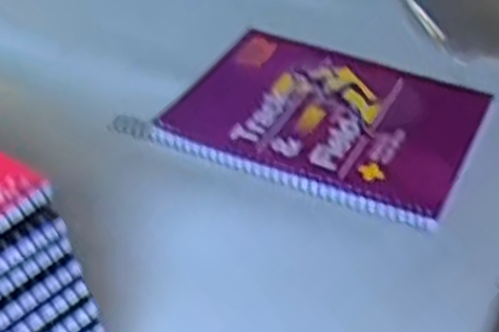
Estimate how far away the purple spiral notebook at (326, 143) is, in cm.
58.5
